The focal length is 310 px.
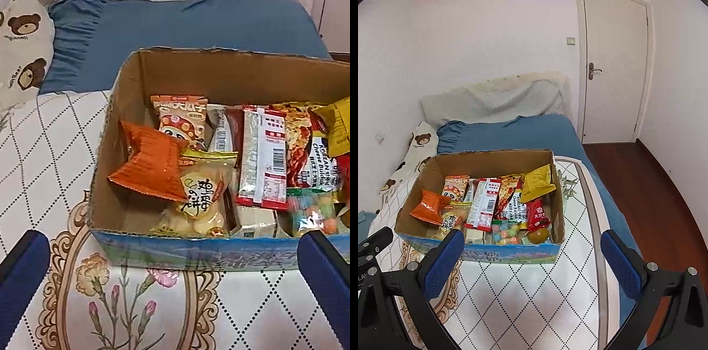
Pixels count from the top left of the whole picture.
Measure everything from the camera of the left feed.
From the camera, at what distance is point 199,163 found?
354 mm

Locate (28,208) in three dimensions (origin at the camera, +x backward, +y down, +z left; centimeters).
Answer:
(-38.4, 5.0, 20.1)

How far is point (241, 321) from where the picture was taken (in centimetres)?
29.7

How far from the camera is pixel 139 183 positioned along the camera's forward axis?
0.299 meters

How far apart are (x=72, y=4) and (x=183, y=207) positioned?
151.9cm

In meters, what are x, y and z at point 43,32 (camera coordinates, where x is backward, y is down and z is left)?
(-1.188, -0.639, 0.607)

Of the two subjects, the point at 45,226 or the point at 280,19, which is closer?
the point at 45,226

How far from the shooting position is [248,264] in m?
0.290

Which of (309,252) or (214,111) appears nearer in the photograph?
(309,252)

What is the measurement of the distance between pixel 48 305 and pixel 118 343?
98 mm

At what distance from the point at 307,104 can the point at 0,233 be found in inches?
18.83

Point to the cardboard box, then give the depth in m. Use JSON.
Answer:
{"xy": [262, 154], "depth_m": 0.348}

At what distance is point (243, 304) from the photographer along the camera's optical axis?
0.305 m

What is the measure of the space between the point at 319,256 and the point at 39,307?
34.0 centimetres

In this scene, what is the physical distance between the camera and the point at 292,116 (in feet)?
1.278

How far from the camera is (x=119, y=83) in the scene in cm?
33.7

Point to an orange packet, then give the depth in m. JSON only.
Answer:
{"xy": [150, 161], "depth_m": 0.297}

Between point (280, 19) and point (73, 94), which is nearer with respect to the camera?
point (73, 94)

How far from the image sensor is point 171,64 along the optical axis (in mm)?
381
